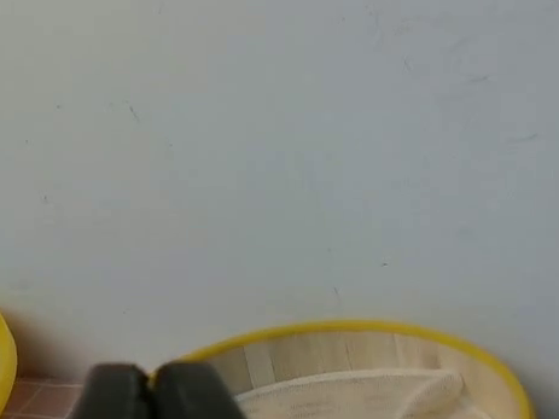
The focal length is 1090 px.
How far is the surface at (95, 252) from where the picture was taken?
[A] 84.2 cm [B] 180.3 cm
A
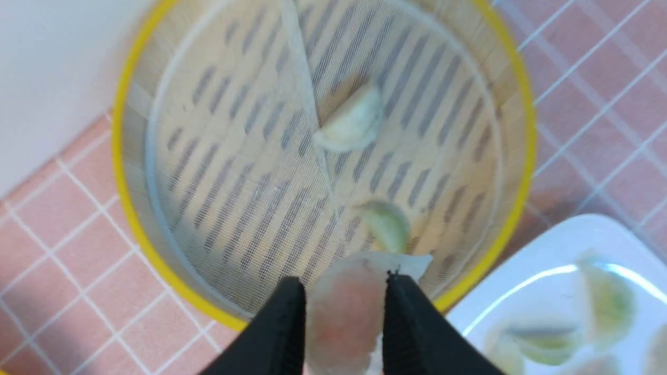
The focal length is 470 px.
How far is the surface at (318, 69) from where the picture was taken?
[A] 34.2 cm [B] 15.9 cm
A
